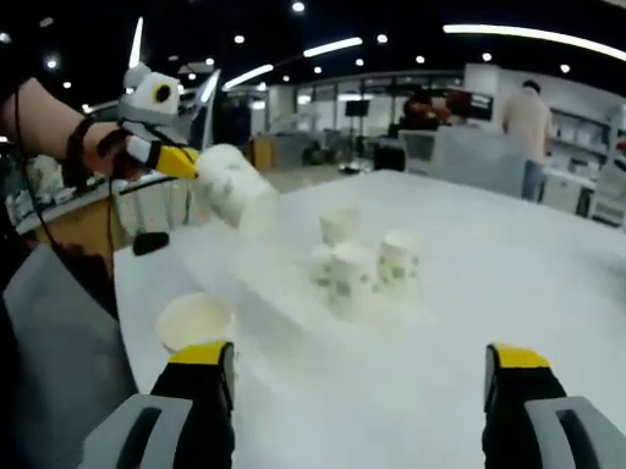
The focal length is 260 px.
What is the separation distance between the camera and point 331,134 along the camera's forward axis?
17.273ft

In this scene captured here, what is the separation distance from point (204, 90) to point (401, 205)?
685 millimetres

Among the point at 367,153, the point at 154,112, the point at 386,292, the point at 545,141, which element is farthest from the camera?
the point at 367,153

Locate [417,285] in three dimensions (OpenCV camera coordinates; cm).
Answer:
(15.7, 7.8, 36.7)

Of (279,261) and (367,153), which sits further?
(367,153)

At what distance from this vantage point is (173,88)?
10.04 inches

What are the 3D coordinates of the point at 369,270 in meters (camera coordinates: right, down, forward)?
(0.065, 0.042, 0.295)

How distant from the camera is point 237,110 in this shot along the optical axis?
5244 millimetres

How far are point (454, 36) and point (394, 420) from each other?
4899mm

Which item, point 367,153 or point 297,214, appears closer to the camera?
point 297,214

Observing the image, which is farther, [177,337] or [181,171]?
[181,171]

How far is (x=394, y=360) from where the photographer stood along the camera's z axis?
0.807 ft

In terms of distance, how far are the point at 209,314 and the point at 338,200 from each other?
2.015ft

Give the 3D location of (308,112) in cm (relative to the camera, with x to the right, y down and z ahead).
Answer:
(-16.8, -267.4, 531.3)

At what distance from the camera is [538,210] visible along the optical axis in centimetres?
67.7

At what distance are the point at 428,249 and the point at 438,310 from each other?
0.19 metres

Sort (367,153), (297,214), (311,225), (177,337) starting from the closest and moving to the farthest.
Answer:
(177,337), (311,225), (297,214), (367,153)

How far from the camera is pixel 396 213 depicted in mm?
661

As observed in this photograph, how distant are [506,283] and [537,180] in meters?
2.10

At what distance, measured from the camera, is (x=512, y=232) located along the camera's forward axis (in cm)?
52.0

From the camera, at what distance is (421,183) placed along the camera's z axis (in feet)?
3.22

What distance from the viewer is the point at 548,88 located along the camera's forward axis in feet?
8.14

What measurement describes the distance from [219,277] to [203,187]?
0.22 meters
